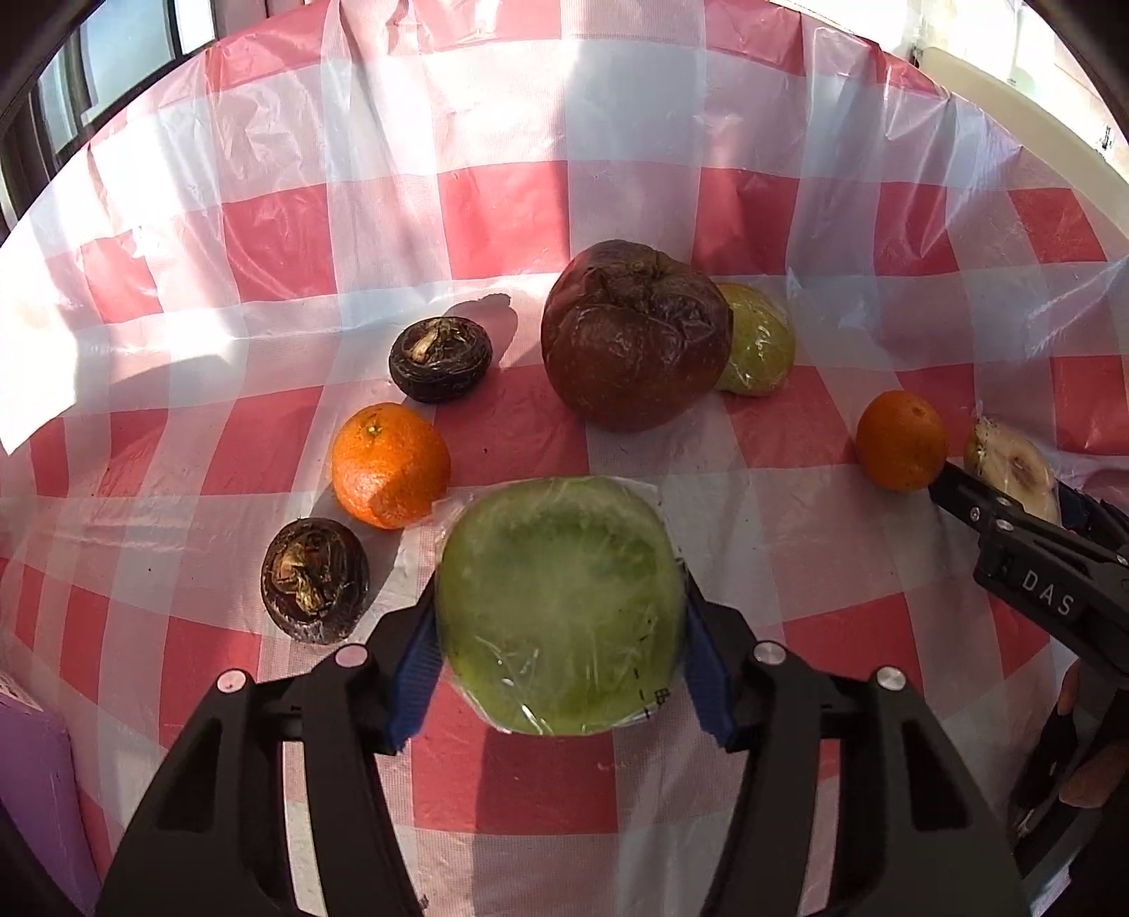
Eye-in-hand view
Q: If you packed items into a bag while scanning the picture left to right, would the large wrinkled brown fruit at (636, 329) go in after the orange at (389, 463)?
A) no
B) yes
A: B
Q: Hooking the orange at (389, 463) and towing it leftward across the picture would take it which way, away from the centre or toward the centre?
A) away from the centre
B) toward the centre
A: A
